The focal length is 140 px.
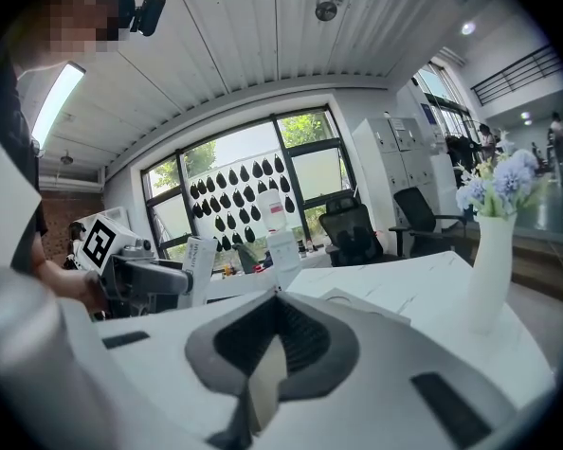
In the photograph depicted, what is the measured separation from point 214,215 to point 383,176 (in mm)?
2380

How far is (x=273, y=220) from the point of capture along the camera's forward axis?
5.154 ft

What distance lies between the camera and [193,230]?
2.096m

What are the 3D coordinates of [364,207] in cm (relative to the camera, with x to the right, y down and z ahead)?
(86.1, -17.6, 136.0)

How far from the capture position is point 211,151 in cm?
205.8

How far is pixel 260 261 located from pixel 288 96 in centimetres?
255.0

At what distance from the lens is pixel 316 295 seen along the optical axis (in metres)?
0.483

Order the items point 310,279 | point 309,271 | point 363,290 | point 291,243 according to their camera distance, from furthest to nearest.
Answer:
point 291,243 → point 309,271 → point 310,279 → point 363,290

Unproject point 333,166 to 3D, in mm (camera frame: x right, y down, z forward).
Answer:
(831, -945, 2130)

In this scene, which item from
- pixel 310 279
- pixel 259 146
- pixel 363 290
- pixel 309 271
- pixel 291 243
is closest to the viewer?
pixel 363 290

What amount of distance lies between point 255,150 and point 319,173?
107.6 cm

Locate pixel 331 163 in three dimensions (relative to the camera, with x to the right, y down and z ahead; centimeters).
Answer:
(79.9, -98.9, 212.2)

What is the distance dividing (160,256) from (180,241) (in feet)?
1.792

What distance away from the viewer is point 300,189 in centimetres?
204.5

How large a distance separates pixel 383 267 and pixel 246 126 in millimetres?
2492

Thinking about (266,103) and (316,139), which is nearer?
(266,103)

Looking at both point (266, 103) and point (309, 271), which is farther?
point (266, 103)

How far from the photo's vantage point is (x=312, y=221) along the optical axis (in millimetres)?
2153

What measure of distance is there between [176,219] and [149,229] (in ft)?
2.001

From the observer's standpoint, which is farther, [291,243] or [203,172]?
[203,172]

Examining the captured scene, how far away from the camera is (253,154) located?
6.762 ft

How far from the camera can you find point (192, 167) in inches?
81.75

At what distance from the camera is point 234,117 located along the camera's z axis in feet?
5.811
